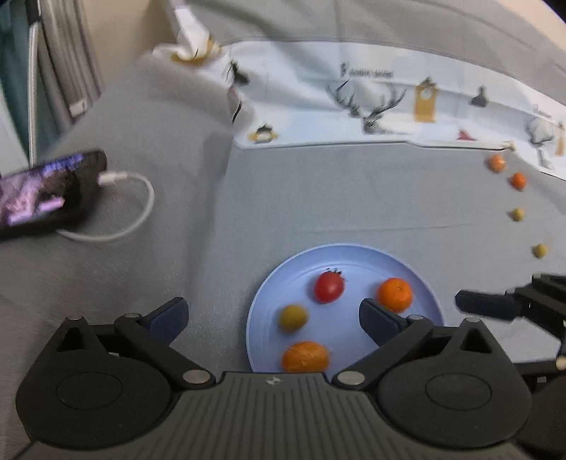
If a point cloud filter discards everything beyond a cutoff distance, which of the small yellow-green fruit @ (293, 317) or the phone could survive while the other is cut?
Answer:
the phone
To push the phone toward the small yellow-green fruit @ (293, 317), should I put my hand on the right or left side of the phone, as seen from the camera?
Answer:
left
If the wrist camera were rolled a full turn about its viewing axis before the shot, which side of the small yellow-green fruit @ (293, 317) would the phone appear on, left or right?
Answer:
left
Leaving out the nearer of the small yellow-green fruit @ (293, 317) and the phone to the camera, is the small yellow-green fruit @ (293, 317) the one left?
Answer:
yes
